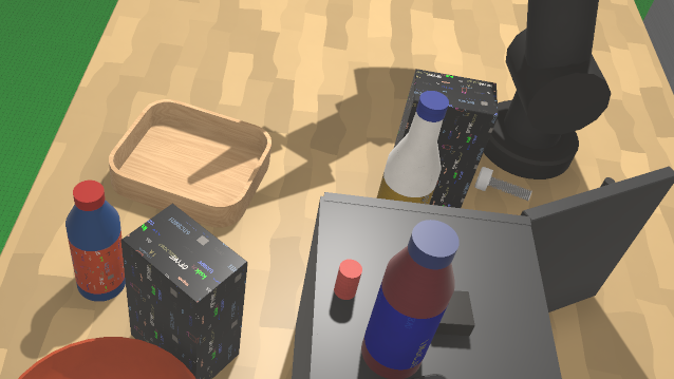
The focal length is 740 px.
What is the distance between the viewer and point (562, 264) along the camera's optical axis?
2.613ft

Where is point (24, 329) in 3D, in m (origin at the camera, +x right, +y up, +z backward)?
(-0.333, -0.150, -0.768)

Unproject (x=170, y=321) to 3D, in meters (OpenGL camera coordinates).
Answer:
(-0.157, -0.125, -0.691)

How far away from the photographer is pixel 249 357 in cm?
78.9

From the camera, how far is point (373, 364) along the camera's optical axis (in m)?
0.553

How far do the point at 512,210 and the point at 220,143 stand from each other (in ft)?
1.318

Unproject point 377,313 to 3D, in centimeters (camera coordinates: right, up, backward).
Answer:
(2.8, -8.6, -52.1)

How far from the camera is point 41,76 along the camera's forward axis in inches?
94.47

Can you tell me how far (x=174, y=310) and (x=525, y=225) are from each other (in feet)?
1.080

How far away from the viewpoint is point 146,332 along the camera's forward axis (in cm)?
74.8

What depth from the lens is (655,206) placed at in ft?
2.602

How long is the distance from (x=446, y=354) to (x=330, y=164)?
0.466 metres

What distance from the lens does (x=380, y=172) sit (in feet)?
3.307

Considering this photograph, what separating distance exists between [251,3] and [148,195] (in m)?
0.481

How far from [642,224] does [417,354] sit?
39.6 cm

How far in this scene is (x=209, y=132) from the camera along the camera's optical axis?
100.7 centimetres

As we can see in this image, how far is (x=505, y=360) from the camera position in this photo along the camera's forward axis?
0.583 meters

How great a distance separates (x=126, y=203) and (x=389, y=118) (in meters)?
0.403
